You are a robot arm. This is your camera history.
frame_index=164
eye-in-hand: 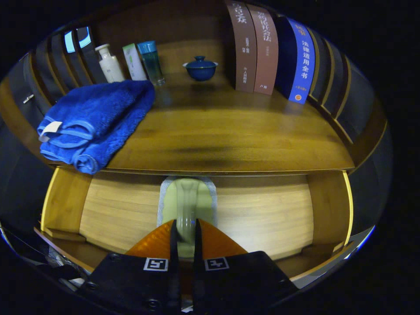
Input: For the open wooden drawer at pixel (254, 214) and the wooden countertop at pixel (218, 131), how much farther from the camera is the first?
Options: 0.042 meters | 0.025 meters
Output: 0.042 meters
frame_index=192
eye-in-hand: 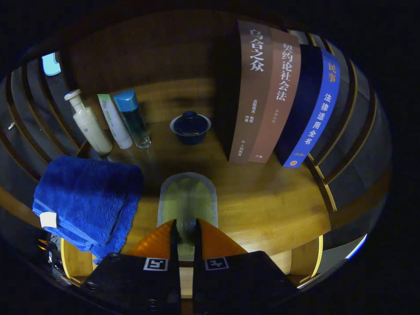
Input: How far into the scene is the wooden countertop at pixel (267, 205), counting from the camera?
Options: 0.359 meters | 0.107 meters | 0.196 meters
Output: 0.196 meters
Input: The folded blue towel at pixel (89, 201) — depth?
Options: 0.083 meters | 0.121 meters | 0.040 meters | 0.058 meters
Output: 0.121 meters
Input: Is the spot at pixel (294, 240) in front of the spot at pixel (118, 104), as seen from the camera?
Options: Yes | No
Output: Yes
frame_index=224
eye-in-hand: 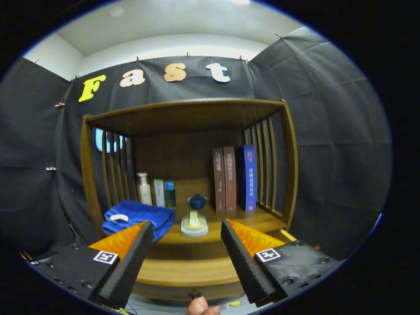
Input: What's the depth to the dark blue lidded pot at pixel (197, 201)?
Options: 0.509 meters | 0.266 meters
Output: 0.509 meters
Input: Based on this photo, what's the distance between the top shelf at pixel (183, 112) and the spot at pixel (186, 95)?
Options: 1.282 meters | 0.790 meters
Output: 0.790 meters
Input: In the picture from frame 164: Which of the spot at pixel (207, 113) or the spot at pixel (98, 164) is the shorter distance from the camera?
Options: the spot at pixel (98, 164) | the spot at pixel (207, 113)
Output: the spot at pixel (98, 164)
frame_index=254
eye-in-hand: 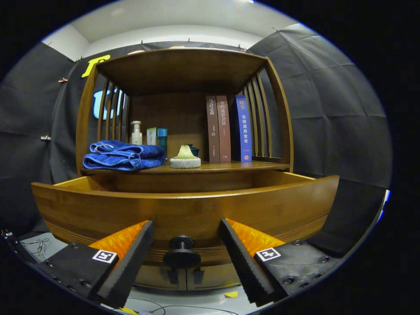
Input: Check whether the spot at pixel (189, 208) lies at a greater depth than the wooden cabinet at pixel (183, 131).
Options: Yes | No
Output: No
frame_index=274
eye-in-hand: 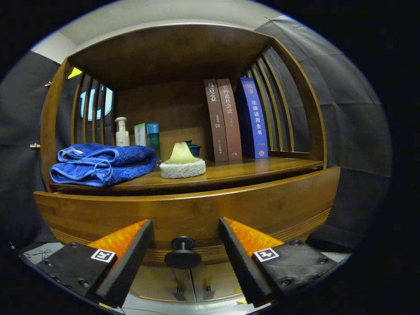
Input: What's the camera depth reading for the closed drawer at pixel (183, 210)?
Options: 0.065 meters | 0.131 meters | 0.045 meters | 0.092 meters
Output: 0.131 meters
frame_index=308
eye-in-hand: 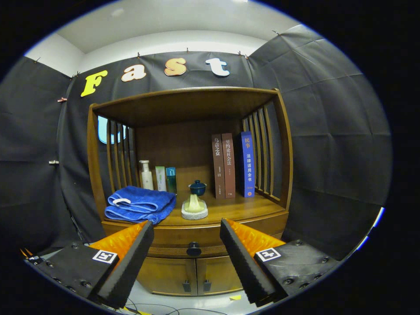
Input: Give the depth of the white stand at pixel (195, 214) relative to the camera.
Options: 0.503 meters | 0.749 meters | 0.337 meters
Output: 0.337 meters
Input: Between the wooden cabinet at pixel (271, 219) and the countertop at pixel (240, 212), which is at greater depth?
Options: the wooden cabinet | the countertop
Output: the countertop
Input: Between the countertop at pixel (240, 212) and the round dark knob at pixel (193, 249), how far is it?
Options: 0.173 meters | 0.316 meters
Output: 0.173 meters
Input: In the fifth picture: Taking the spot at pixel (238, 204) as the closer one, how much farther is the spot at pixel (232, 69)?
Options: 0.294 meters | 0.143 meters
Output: 0.294 meters
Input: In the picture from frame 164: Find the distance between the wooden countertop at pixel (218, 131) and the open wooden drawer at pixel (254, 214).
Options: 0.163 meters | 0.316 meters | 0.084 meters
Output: 0.163 meters
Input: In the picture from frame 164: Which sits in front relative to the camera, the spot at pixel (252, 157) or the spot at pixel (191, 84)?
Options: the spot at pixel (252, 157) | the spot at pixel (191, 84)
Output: the spot at pixel (252, 157)
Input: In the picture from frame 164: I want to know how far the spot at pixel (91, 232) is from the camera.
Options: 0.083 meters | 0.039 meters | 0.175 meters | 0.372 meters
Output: 0.175 meters
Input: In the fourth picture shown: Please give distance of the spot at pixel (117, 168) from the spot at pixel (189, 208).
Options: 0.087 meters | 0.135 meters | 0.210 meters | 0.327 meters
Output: 0.210 meters
